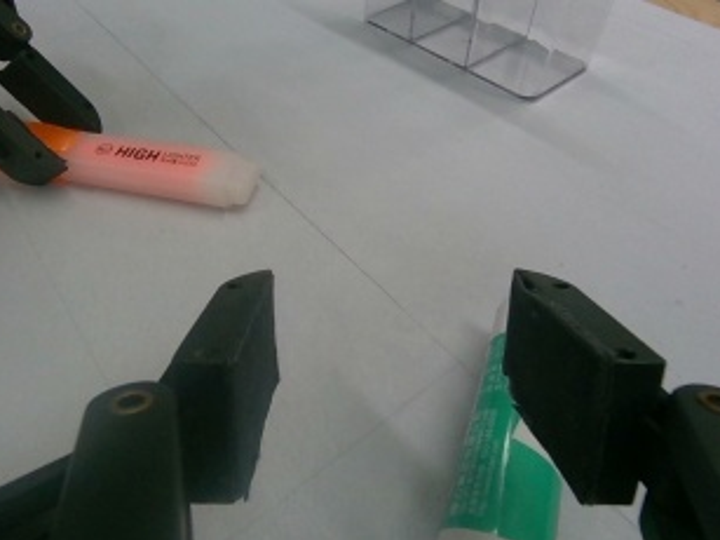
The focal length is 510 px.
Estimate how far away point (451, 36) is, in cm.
28.8
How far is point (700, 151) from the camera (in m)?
0.234
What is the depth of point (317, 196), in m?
0.213
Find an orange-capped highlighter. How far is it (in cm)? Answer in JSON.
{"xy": [195, 174], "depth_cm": 20.5}
